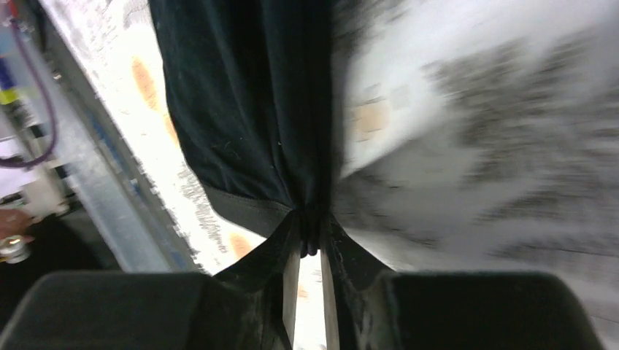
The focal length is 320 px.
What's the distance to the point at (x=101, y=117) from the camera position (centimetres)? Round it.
I'd say 34 centimetres.
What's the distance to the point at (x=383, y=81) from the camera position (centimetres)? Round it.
I'd say 10 centimetres.
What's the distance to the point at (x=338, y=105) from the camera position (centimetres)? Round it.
I'd say 12 centimetres.
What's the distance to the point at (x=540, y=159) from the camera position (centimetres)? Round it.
I'd say 8 centimetres.
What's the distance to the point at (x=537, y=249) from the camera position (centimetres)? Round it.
I'd say 9 centimetres.
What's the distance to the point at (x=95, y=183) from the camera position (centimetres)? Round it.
I'd say 53 centimetres.
